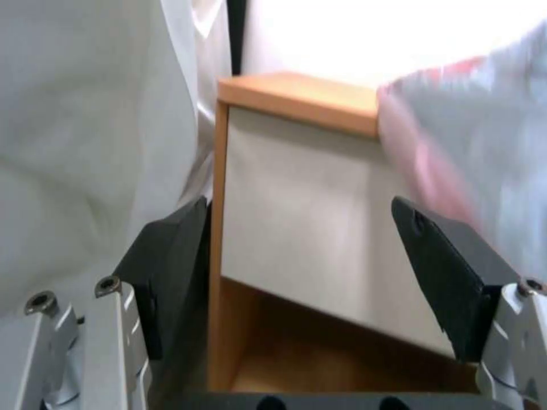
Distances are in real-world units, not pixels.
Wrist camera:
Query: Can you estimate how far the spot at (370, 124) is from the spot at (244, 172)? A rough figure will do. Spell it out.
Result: twelve centimetres
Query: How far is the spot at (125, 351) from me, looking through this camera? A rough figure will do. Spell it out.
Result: seven centimetres
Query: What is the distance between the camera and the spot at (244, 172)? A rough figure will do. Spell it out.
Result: twenty-eight centimetres
